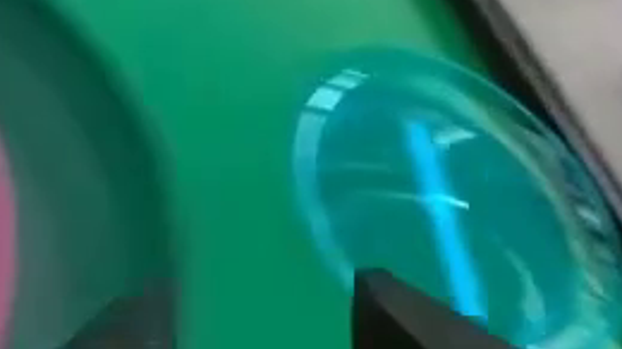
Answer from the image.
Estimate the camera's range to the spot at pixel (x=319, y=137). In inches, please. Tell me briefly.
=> I'd estimate 12.9 inches.
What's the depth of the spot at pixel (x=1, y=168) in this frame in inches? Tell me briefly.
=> Around 7.2 inches.
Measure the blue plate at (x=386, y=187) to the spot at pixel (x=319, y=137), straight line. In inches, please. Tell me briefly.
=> Looks like 1.3 inches.
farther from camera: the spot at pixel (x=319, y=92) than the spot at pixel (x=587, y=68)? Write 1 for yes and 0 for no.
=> 0
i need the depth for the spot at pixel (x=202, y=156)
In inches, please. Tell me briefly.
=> The depth is 11.3 inches.
